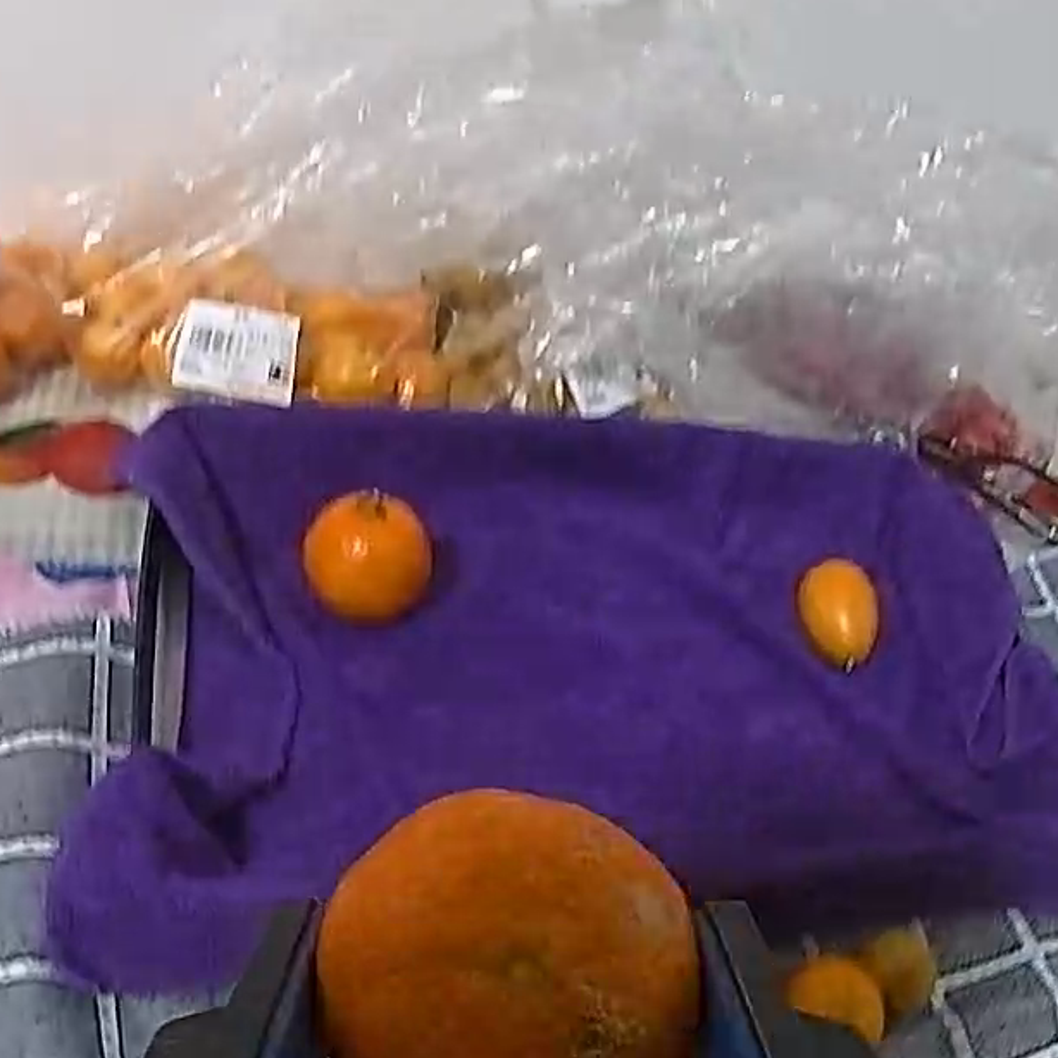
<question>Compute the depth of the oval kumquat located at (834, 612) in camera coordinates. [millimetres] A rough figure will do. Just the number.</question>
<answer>384</answer>
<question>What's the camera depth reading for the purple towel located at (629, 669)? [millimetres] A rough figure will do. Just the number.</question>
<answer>372</answer>
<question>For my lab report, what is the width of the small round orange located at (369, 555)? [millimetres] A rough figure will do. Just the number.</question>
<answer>44</answer>
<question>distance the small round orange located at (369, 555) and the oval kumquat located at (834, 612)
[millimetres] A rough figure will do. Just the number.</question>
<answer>173</answer>
